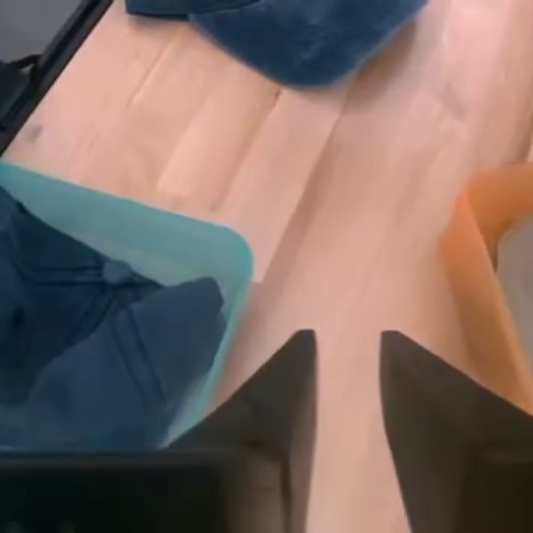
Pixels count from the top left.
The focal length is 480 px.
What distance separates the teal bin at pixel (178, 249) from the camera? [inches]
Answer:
The depth of the teal bin at pixel (178, 249) is 10.7 inches.
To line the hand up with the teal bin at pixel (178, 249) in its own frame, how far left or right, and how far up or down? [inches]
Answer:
Aligning the claw with the teal bin at pixel (178, 249) in the gripper's frame takes 3.3 inches to the left and 1.2 inches down.
